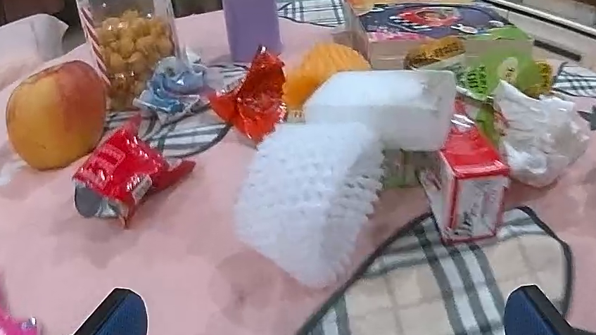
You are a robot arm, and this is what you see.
(1) If the aim is to nudge the white foam block at (407, 108) so it ends up nearer the red snack wrapper at (251, 105), should the gripper contact the white foam block at (407, 108) on its right or left side from the camera's perspective?
Solution: Right.
(2) If you widened the canvas to add room next to the white foam block at (407, 108) on the side away from the red snack wrapper at (251, 105), which edge would you extend, left or right?
Solution: Right.
(3) Using a camera frame where z increases straight out from the lens, is the z value of the red snack wrapper at (251, 105) larger than that of the white foam block at (407, 108)?
Solution: Yes.
(4) Is it correct to say that the red snack wrapper at (251, 105) sits nearer to the camera than the white foam block at (407, 108)?
Solution: No.
